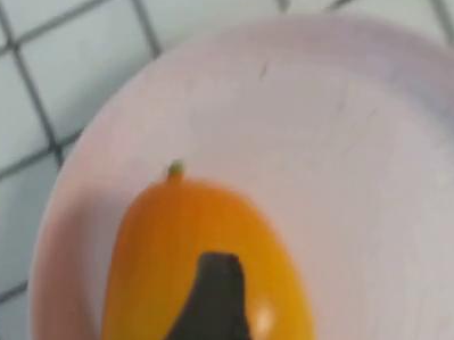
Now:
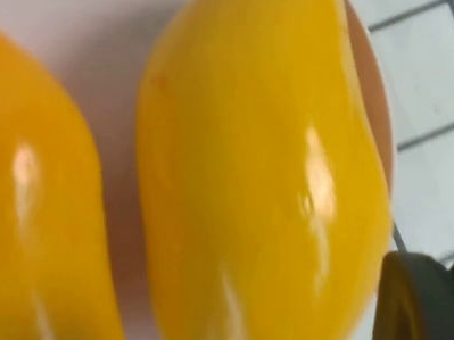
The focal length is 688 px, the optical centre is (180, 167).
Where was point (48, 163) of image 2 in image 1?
[297, 318]
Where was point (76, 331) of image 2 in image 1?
out of view
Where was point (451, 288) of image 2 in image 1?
on the gripper
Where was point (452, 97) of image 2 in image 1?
out of view
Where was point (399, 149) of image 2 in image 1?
out of view
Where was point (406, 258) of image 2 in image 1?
on the gripper
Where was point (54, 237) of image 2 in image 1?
out of view
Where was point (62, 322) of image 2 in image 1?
out of view
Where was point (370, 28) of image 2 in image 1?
out of view
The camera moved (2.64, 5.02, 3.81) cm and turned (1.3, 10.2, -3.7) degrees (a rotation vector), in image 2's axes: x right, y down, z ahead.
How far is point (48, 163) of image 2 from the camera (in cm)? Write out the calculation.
Same point in image 1: (297, 318)
Lens distortion: small
Corrected for the turn = (297, 318) rotated by (-1.3, -10.2, 3.7) degrees = (163, 336)
Parallax in y = 336 − 163 = 173 px
Pixels from centre = 336 − 167 = 169 px
Depth = (focal length × move down − pixels from centre × move ahead) / parallax = (688 × 5.02 − 169 × 3.81) / 173 = (3453.76 − 643.89) / 173 = 2809.87 / 173 = 16.2 cm
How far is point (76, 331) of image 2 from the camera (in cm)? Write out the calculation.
Same point in image 1: out of view, so can't triangulate
Estimated depth ≈ 16.7 cm
